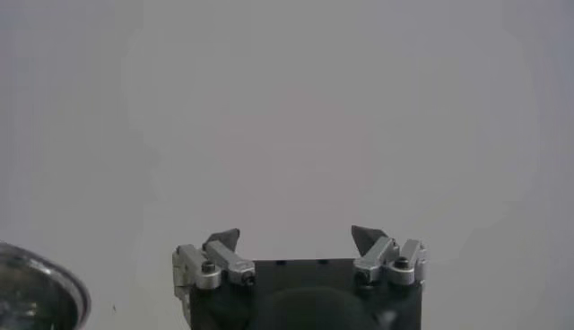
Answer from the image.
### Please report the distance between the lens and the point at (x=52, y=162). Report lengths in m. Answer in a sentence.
The z-distance from the camera to the point at (x=52, y=162) is 0.500 m.

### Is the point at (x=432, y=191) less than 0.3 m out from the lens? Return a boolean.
False

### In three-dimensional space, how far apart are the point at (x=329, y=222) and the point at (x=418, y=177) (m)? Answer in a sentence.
From the point at (x=329, y=222) to the point at (x=418, y=177) it is 0.160 m.

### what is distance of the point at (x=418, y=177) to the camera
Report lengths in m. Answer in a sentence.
In this image, the depth of the point at (x=418, y=177) is roughly 0.475 m.

